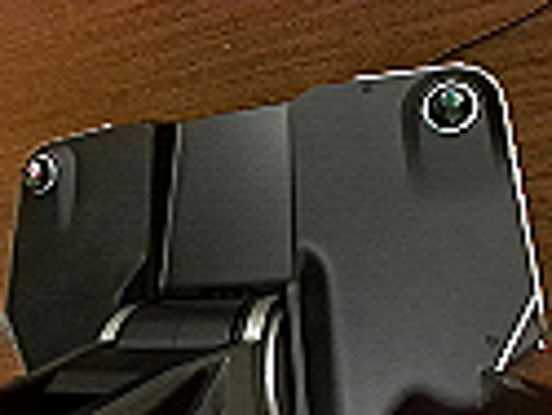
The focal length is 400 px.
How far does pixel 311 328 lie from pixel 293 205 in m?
0.14

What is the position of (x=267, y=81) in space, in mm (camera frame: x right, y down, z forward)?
(-15, -225, 715)

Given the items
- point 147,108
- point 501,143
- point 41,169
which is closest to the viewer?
point 501,143

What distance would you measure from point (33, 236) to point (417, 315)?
50.9 centimetres

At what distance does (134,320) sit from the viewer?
393mm

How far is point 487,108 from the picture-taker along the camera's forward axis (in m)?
0.39

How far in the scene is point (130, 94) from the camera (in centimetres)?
81.9

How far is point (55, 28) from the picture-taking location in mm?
937

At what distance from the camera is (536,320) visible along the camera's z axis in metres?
0.35

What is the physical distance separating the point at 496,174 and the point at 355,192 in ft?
0.46

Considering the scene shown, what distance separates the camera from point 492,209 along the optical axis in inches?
14.79

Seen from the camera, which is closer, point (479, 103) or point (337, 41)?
point (479, 103)

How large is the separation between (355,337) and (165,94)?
1.977ft

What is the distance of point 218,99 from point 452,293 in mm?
539

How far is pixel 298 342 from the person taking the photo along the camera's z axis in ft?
1.37

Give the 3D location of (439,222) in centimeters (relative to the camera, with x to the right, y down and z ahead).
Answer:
(16.4, 1.6, 39.0)

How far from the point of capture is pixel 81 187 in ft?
1.82

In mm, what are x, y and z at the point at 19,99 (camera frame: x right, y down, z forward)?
(-584, -248, 955)

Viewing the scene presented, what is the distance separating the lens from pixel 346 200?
423 mm

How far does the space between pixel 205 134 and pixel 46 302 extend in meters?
0.30

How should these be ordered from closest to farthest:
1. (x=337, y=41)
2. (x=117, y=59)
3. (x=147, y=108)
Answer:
(x=337, y=41) → (x=147, y=108) → (x=117, y=59)

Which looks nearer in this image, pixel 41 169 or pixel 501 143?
pixel 501 143

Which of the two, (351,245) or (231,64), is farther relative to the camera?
(231,64)
